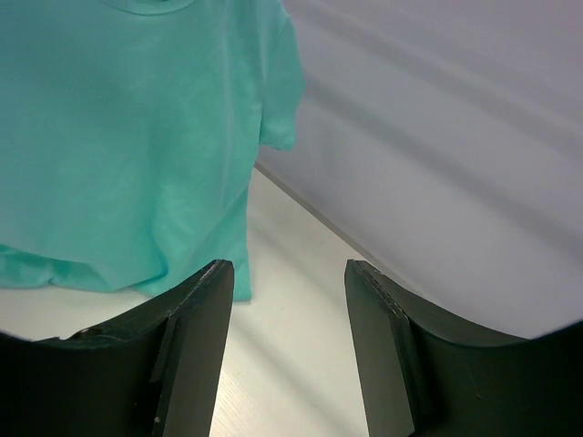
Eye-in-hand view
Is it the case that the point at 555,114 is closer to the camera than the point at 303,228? yes
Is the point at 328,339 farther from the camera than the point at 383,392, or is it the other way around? That's the point at 328,339.
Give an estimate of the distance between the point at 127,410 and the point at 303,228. They're about 67.7 centimetres apart.
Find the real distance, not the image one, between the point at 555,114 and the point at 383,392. Best guess: 52.3 centimetres.
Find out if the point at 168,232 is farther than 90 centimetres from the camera no
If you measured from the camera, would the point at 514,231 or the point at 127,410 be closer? The point at 127,410 is closer to the camera.
